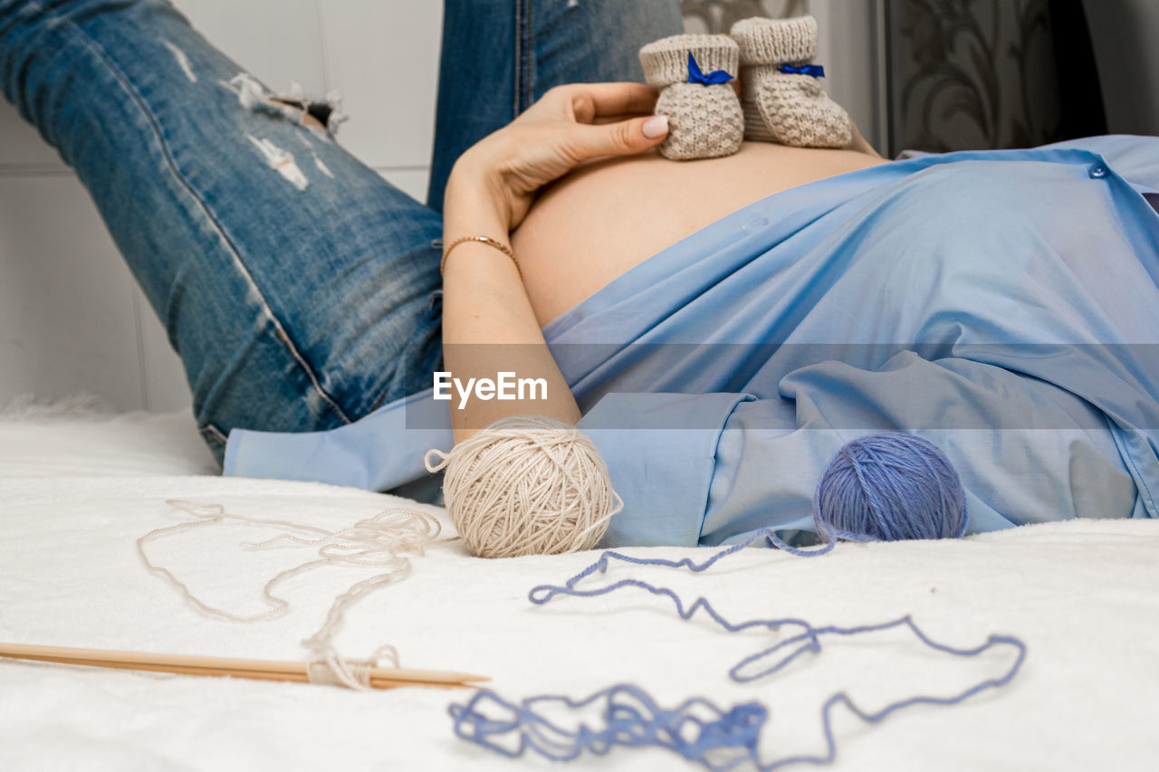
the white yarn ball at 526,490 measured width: 7.0 centimetres
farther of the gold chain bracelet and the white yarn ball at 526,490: the gold chain bracelet
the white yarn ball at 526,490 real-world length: 9.9 centimetres
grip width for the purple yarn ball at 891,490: 7.0 centimetres
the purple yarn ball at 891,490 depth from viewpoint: 50.9 centimetres
